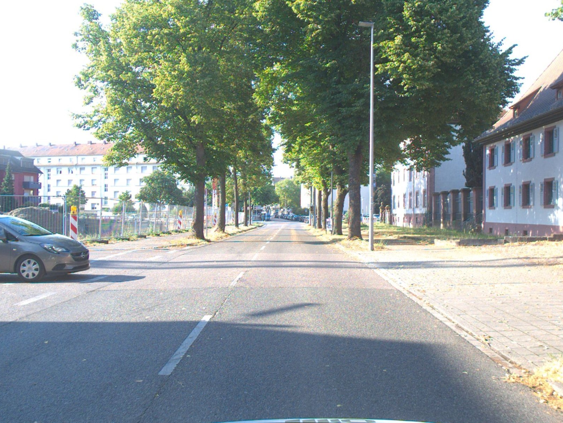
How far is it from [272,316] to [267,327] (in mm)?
821

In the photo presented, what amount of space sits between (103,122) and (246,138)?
11.2 m

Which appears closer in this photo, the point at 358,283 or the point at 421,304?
the point at 421,304

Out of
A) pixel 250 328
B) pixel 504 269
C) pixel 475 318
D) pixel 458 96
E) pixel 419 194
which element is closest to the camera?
pixel 250 328

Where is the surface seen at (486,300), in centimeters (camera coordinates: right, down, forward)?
(332, 138, 911)

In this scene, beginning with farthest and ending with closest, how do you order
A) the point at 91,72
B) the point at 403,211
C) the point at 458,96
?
1. the point at 403,211
2. the point at 91,72
3. the point at 458,96

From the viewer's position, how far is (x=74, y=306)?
9190mm

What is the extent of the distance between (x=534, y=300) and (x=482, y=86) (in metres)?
15.8

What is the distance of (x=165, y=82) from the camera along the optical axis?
25056 millimetres

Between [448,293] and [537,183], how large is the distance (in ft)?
93.8

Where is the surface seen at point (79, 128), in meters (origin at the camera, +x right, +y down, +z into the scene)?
(-11.47, -4.49, 32.61)

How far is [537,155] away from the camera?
35208 mm

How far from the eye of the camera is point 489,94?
76.9 ft

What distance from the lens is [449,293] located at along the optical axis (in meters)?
10.2

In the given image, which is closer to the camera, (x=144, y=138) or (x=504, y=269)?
(x=504, y=269)

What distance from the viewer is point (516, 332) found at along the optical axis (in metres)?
6.83

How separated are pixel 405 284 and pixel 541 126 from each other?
91.0 feet

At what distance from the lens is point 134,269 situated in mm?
15442

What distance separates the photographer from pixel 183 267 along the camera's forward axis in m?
15.8

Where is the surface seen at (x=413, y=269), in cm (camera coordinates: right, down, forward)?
(328, 137, 1403)

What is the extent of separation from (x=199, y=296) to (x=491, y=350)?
5309 millimetres

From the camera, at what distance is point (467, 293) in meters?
9.92

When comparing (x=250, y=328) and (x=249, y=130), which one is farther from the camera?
(x=249, y=130)
